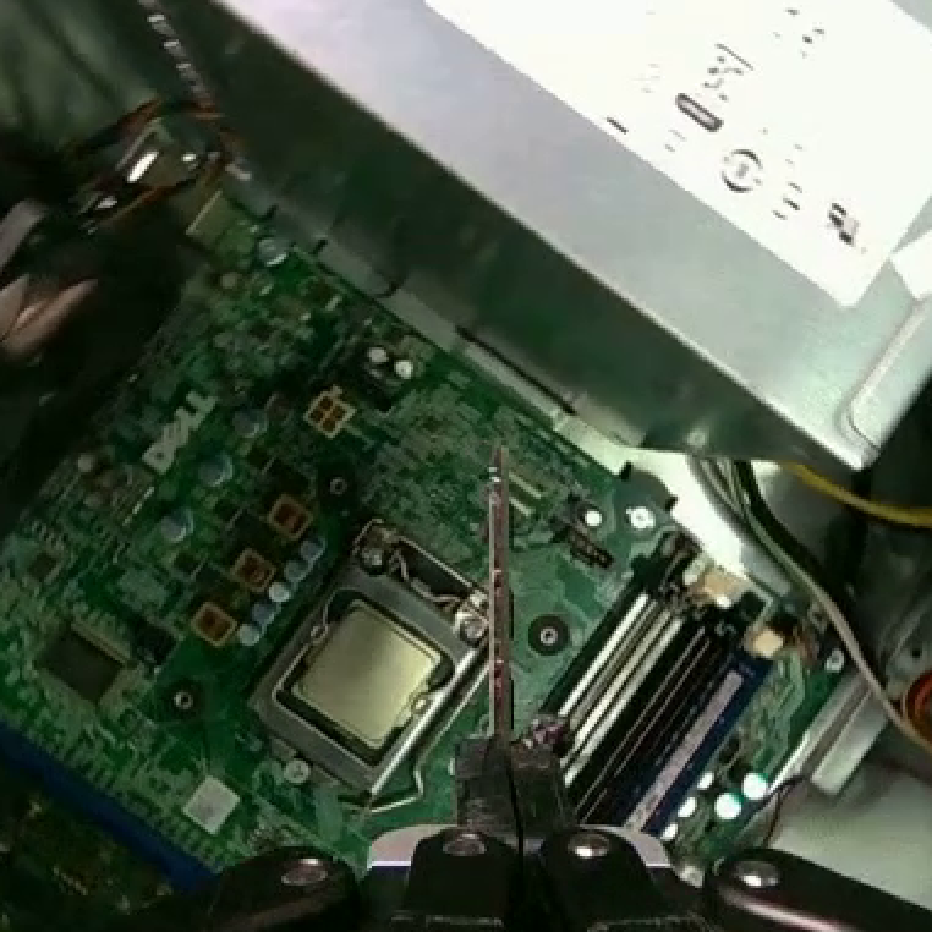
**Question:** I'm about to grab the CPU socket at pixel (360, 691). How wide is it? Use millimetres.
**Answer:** about 63 mm

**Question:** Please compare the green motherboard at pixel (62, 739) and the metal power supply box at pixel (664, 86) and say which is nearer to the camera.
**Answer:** the metal power supply box

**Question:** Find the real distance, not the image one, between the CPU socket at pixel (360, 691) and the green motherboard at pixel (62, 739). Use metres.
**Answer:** about 0.086 m

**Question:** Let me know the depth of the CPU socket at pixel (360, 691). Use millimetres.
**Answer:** about 273 mm

